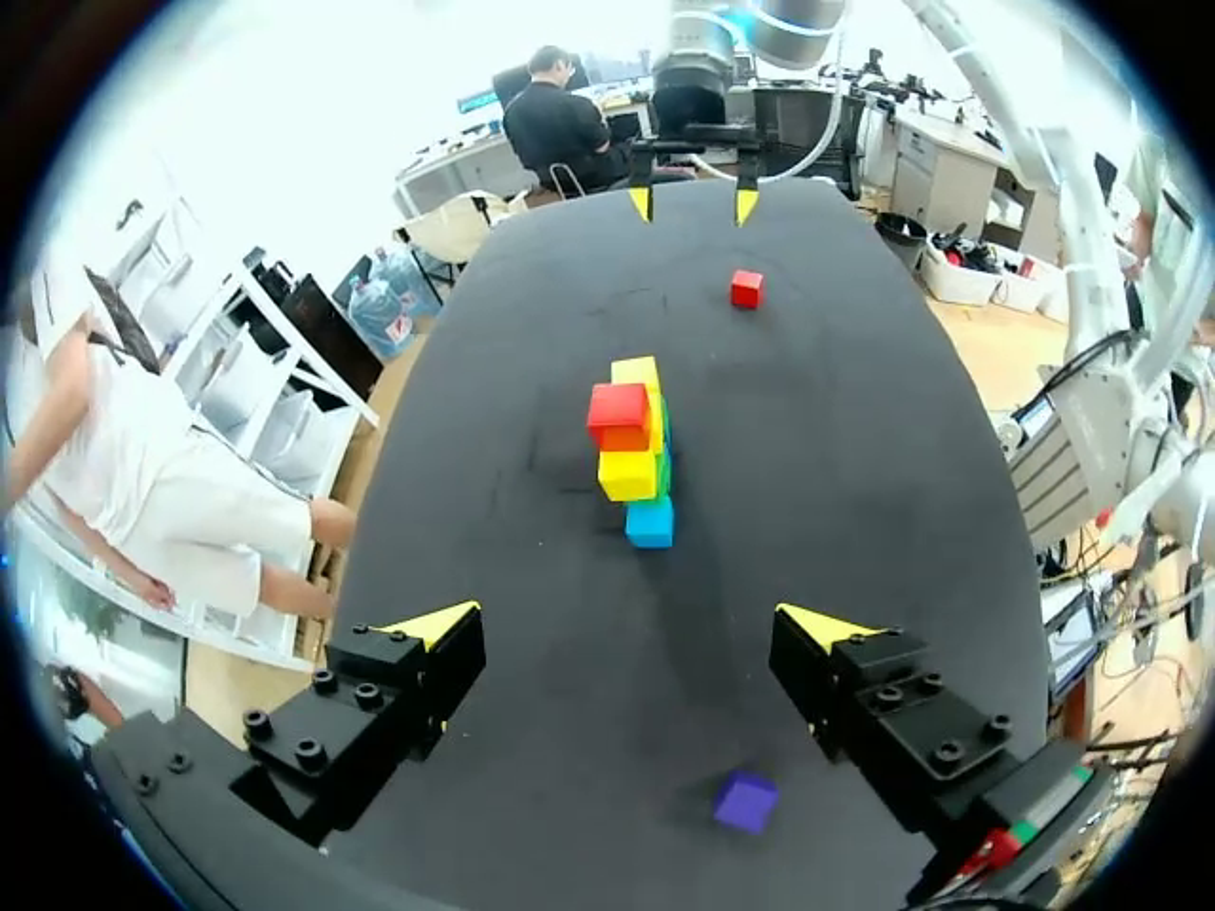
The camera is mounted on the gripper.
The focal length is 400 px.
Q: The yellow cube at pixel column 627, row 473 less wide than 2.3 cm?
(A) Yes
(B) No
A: B
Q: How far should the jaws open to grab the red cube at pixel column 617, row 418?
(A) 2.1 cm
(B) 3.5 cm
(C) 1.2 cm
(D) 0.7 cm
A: B
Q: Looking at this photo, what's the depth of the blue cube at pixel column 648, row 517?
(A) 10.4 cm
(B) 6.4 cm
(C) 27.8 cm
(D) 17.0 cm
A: C
